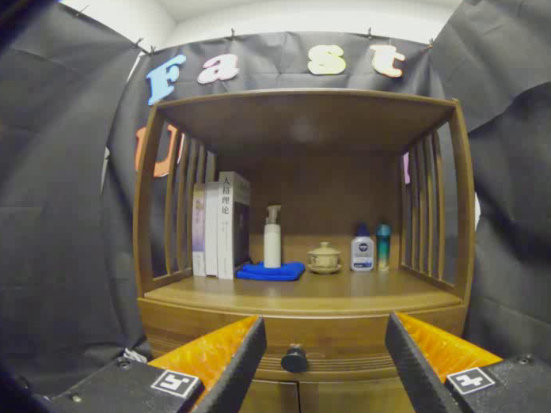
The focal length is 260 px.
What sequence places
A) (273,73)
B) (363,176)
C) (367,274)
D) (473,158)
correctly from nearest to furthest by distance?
(367,274) → (363,176) → (473,158) → (273,73)

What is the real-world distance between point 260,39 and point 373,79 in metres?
0.704

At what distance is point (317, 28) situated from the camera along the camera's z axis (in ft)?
3.751

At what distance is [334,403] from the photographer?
286 mm

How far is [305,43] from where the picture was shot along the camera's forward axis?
44.56 inches

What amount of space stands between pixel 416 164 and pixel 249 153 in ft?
1.497

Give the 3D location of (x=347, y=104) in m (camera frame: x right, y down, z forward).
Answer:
(0.118, -0.208, 0.400)

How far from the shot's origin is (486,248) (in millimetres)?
729

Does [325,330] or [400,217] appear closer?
[325,330]

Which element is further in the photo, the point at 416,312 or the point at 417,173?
the point at 417,173

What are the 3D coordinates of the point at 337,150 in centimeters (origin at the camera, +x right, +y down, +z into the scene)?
(16.6, -17.8, 67.5)

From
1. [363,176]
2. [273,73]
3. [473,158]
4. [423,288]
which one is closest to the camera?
[423,288]

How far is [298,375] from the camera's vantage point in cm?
30.6

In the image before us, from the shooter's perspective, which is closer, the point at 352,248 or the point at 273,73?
the point at 352,248

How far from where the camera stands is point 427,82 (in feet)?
3.263

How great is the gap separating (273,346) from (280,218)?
0.432 m

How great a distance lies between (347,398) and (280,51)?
1.578 meters

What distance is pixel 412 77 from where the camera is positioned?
1.028m

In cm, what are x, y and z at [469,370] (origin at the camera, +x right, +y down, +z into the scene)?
(6.6, 7.0, 5.2)

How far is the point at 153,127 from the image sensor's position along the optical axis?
0.417 metres

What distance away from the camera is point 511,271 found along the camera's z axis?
574 millimetres

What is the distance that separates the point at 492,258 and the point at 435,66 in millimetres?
1181

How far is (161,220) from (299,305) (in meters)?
0.825
